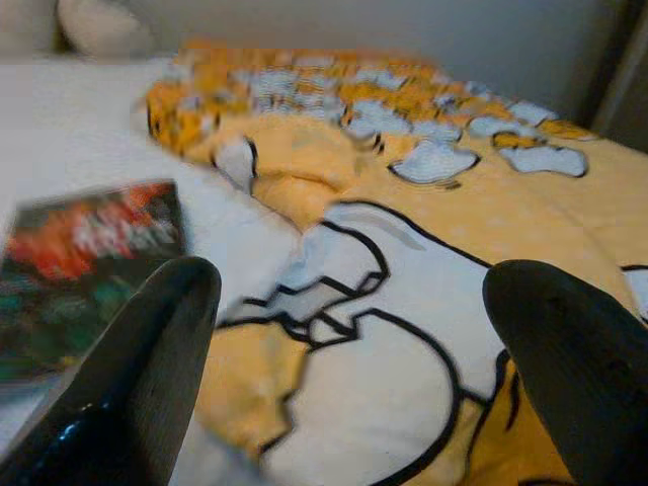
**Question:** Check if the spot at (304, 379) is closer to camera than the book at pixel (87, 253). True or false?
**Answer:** true

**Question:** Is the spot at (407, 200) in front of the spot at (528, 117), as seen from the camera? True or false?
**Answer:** true

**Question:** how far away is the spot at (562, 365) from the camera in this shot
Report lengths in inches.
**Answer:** Roughly 2.9 inches.

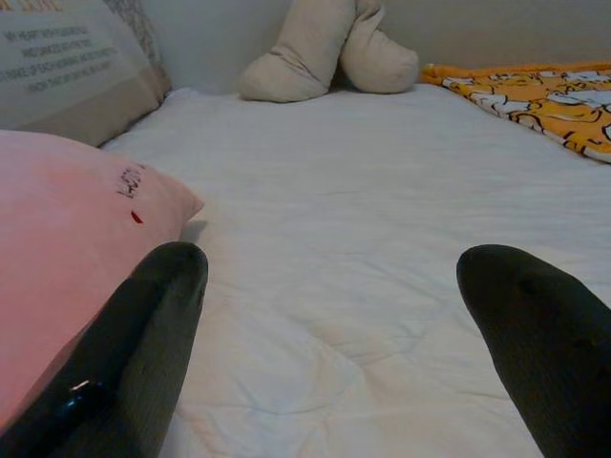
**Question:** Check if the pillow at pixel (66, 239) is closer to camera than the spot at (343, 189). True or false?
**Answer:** true

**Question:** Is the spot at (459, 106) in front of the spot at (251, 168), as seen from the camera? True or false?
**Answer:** false

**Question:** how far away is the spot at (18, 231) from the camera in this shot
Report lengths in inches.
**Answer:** Roughly 7.6 inches.

